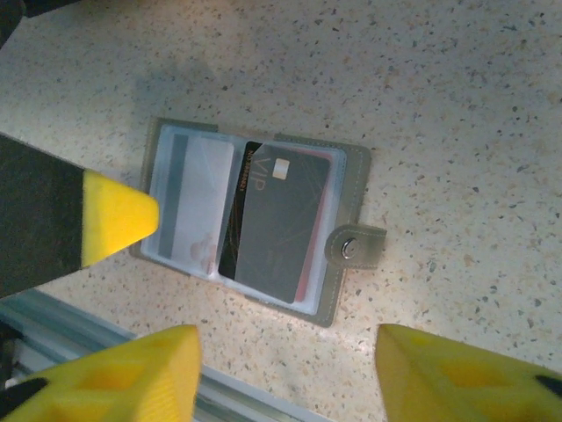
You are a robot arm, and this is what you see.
For alignment with the gripper, which side of the frame should the card holder at [347, 188] be shifted toward?

left

Moving forward 9.3 inches, would the gripper's fingertips stop short of the dark credit card at [285, 221]?

no

